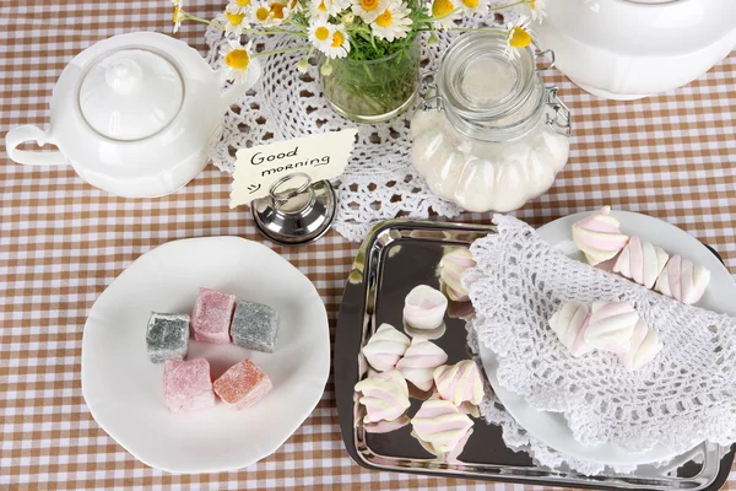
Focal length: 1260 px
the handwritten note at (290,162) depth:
36.7 in
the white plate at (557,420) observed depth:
35.7 in
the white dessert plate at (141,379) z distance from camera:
37.7 in
